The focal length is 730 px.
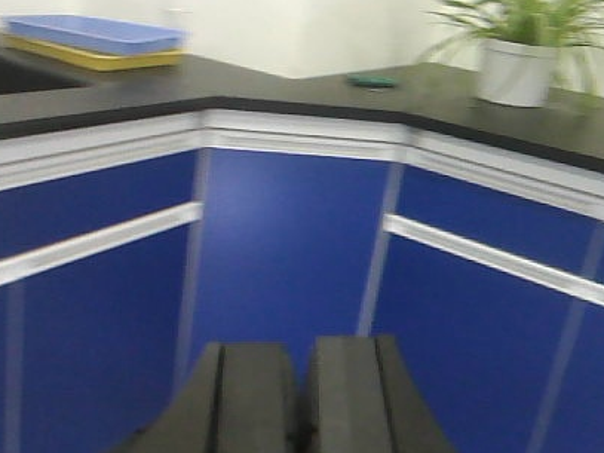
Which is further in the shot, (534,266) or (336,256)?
(336,256)

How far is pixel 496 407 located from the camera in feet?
4.705

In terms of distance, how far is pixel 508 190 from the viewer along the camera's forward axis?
133.0 centimetres

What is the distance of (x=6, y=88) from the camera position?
1348 mm

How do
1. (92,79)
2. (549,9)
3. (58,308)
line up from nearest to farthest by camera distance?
(58,308) < (92,79) < (549,9)

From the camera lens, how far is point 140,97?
119.9cm

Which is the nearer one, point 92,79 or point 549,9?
point 92,79

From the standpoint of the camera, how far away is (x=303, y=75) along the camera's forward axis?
156.7cm

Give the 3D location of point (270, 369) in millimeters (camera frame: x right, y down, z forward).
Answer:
(-5, 21, 107)

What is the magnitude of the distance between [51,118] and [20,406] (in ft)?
1.489

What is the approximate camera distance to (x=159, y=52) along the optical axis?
4.789 feet

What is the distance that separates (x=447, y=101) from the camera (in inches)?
60.49

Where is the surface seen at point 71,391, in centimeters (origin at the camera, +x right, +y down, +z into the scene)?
(-38.8, 27.8, 124.1)

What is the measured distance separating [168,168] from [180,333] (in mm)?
380

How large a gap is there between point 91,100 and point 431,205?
0.668 metres

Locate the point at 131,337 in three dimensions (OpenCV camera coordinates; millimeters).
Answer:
(-312, 204, 1341)

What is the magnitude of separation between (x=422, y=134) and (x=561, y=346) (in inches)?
18.29

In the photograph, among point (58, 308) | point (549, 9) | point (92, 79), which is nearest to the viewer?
point (58, 308)

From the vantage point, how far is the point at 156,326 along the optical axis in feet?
4.611

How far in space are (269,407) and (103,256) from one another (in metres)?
1.154

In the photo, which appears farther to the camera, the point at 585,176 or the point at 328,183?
the point at 328,183

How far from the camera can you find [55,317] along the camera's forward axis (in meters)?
1.148

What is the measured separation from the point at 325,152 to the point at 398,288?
0.329 meters
